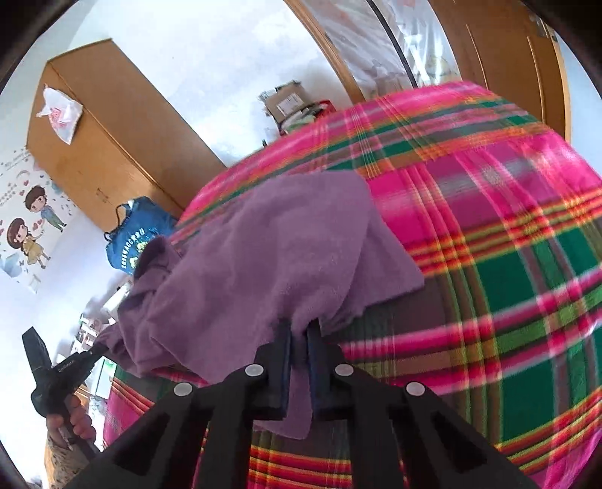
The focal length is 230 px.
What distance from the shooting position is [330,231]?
0.486ft

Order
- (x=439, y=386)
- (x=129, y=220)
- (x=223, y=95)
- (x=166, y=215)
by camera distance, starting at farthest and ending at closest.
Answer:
(x=223, y=95)
(x=166, y=215)
(x=129, y=220)
(x=439, y=386)

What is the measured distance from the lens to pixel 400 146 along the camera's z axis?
0.762 feet

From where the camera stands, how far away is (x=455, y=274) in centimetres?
12.3

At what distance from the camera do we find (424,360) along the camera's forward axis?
0.350 feet

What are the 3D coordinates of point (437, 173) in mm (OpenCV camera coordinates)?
(130, -85, 177)

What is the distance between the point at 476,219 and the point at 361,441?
16.5 cm

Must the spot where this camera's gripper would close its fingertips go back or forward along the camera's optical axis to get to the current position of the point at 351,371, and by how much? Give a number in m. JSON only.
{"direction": "back", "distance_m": 0.051}

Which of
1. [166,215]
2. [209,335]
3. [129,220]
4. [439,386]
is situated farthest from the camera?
[166,215]

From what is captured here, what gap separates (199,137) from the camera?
4.130 feet

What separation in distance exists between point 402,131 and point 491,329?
0.883 feet

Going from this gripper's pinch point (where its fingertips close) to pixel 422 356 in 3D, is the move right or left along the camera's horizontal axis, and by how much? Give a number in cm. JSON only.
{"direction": "right", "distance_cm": 6.8}

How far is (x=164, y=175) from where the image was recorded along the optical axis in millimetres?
985

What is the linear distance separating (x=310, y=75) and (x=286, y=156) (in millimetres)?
975

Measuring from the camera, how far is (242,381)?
0.238ft

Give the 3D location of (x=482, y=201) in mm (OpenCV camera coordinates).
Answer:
(146, -50, 135)

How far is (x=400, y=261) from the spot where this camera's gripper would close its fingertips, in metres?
0.08

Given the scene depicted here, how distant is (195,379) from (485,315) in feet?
0.79

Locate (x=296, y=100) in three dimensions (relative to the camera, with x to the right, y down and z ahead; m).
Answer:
(-0.013, -0.827, 0.950)

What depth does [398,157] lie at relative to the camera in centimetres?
22.2

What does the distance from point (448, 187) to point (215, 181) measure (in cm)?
55.7

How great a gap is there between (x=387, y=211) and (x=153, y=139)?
1301 millimetres

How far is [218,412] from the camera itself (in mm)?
57

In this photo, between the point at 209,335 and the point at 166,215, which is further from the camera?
the point at 166,215

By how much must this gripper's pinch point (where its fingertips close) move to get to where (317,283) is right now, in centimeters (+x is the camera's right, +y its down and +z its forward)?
(0.9, -2.6, 0.0)

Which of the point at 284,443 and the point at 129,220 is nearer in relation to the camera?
the point at 284,443

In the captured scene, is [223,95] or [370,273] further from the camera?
[223,95]
